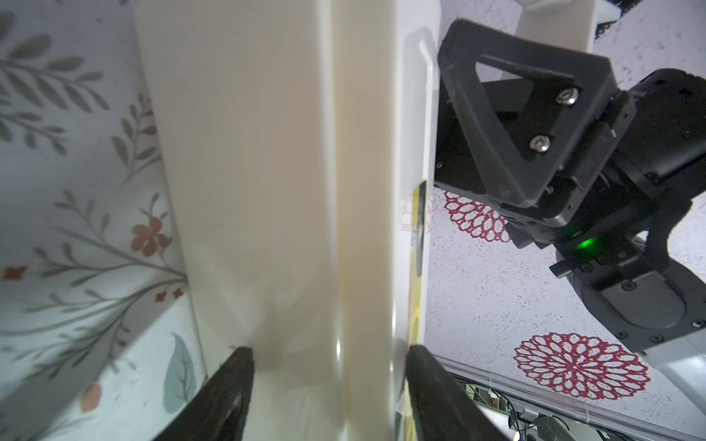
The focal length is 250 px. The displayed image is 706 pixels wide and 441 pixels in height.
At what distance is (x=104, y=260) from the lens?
0.268 ft

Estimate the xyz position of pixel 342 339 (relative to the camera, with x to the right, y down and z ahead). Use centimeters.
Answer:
(0.2, 3.5, 7.7)

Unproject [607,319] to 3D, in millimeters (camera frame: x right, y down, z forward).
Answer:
(193, 67, 175)

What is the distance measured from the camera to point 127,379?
0.091m

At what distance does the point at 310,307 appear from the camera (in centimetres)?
7.7

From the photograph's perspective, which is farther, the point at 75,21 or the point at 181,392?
the point at 181,392

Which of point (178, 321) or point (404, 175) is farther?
point (178, 321)

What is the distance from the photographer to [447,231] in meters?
0.492

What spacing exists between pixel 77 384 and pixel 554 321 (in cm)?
68.1

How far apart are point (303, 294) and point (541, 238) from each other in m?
0.130

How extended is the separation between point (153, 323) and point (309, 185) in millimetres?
87

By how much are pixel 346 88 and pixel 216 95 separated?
0.040 meters

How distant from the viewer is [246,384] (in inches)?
3.12

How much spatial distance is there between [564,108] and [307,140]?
10.0 centimetres

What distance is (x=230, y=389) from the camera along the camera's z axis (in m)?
0.072

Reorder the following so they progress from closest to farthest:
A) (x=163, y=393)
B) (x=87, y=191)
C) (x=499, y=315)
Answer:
(x=87, y=191) → (x=163, y=393) → (x=499, y=315)

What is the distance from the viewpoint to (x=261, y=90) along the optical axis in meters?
0.062

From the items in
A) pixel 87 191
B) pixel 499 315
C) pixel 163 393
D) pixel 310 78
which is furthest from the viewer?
pixel 499 315

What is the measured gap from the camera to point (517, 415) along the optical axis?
0.615 metres

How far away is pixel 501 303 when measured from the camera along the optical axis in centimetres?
52.6

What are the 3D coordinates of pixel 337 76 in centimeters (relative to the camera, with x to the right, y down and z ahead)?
(0.0, -3.0, 5.5)

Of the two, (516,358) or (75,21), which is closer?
(75,21)
